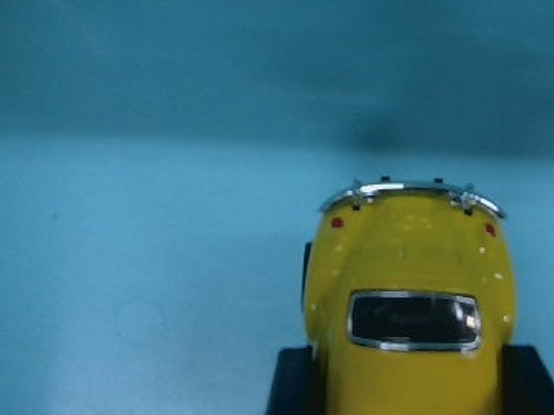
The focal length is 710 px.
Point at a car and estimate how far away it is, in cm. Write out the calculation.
Location: (412, 341)
Edge pixels: (309, 338), (510, 338)
Apparent span = 510 - 309 = 201 px
Real span: about 4.2 cm
Distance = focal length * real span / apparent span = 710 * 4.2 / 201 = 14.8 cm
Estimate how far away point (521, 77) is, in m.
0.186
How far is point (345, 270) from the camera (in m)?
0.146
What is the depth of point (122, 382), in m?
0.202
